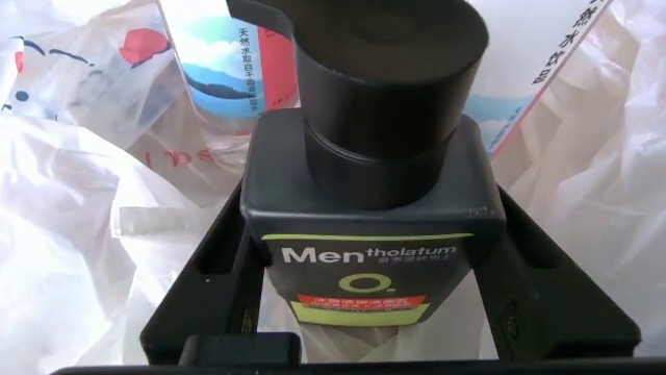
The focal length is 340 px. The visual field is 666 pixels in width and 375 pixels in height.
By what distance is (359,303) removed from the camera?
122 millimetres

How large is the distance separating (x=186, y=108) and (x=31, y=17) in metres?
0.071

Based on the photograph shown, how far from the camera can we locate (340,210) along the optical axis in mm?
77

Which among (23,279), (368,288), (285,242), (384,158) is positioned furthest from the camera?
(23,279)

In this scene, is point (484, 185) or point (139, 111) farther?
point (139, 111)

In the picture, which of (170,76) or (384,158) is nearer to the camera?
(384,158)

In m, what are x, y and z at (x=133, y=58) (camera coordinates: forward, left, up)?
(0.171, 0.099, 0.065)

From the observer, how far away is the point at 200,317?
0.229ft

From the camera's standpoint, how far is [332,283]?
106 millimetres

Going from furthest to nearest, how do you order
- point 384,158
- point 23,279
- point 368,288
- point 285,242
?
point 23,279 > point 368,288 > point 285,242 > point 384,158

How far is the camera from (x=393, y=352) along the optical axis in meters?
0.150

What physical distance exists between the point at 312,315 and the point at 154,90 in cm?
14.2

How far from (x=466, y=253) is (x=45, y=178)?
0.597 ft

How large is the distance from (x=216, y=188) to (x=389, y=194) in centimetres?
12.8

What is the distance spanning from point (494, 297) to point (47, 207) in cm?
18.8

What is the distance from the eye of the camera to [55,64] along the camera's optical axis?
15.3cm

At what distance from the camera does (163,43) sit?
6.87 inches

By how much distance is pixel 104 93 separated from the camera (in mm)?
167

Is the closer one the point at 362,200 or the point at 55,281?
the point at 362,200

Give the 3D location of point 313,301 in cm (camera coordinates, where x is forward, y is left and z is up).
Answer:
(12.2, 0.5, -4.2)

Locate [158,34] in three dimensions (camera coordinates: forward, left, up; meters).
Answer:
(0.172, 0.087, 0.078)

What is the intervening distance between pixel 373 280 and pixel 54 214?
15.1 centimetres

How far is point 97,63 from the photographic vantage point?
164mm
